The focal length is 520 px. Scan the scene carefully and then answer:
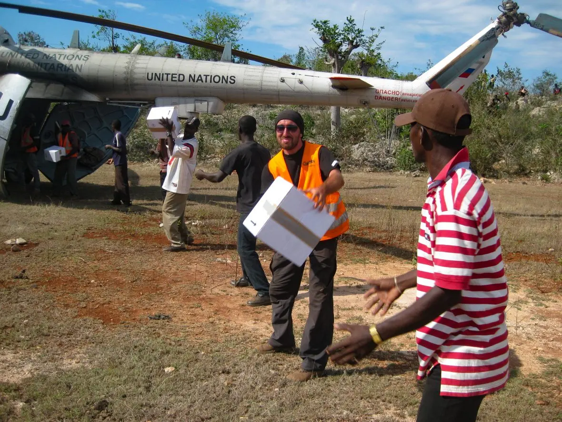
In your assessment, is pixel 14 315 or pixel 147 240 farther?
pixel 147 240

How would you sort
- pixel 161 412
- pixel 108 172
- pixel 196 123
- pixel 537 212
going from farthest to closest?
pixel 108 172 → pixel 537 212 → pixel 196 123 → pixel 161 412

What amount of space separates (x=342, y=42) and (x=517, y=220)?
14.5 meters

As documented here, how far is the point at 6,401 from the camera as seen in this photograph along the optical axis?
3309 millimetres

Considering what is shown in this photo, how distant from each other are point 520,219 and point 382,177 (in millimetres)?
8206

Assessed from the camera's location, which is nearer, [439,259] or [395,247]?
[439,259]

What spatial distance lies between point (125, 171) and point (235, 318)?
6375 millimetres

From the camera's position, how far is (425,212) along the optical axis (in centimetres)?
193

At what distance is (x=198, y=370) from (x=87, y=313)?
5.53 ft

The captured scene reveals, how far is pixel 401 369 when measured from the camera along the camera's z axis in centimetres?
400

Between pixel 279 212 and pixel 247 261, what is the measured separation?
2700 mm

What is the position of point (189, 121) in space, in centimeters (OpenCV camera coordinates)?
(-136, -133, 768)

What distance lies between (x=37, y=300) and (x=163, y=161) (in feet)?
15.4

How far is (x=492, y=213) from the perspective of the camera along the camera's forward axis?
179 cm

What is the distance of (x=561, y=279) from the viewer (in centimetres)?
610

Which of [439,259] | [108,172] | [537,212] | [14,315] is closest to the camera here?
[439,259]

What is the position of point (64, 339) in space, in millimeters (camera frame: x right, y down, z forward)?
(-1819, 1074, 4340)

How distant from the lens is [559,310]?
5414mm

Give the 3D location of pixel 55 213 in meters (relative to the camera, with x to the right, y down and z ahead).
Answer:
(-4.21, 0.04, 9.63)

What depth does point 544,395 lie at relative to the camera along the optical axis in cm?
365

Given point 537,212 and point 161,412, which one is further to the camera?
point 537,212

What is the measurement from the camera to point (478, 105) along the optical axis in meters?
21.2

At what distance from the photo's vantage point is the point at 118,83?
1215cm
